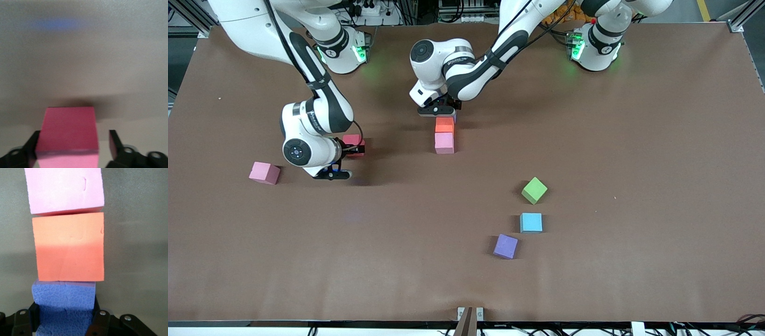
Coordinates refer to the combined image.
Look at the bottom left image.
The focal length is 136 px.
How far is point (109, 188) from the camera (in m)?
0.158
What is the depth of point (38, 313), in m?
0.131
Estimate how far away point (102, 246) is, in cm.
11.4
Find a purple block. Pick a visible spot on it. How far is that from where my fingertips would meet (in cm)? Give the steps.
Where the fingertips would meet: pixel (67, 304), depth ≈ 16.4 cm
Purple block: pixel (64, 191), depth ≈ 11.1 cm
Ahead = object depth - fingertip depth = 11.1 - 16.4 = -5.3 cm
Right of the fingertips ≈ 0.1 cm
Down from the fingertips ≈ -11.3 cm
Total distance = √(ahead² + right² + down²) = √((-5.3)² + 0.1² + (-11.3)²) = 12.5 cm
